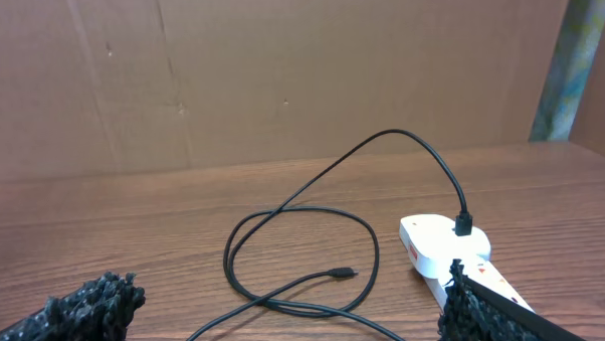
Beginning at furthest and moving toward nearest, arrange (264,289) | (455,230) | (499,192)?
(499,192), (264,289), (455,230)

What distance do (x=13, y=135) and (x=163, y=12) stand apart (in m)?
0.374

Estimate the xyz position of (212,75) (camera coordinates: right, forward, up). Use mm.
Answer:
(-159, 570, 166)

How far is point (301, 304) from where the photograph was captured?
310 millimetres

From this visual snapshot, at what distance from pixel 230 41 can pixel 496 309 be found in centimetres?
56.0

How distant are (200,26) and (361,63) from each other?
0.280 metres

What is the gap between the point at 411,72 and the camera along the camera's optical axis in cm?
58.7

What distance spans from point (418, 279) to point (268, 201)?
24.5cm

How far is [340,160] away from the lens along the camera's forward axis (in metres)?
0.587

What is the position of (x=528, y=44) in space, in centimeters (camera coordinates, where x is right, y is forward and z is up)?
(39.2, 57.7, 21.9)

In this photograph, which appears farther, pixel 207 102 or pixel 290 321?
pixel 207 102

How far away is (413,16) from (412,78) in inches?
4.04

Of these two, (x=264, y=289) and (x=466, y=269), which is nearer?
(x=466, y=269)

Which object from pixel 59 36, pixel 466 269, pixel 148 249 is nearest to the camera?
pixel 466 269

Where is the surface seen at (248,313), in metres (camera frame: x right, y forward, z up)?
(-0.052, 0.313, -0.139)

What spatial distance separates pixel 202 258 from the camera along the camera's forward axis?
390mm

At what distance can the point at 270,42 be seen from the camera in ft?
1.812

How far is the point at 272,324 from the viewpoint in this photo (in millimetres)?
300

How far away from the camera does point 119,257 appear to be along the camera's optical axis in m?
0.400

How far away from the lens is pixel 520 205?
454 mm

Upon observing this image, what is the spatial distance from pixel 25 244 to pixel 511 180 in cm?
72.0

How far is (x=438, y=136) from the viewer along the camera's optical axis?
0.640 meters
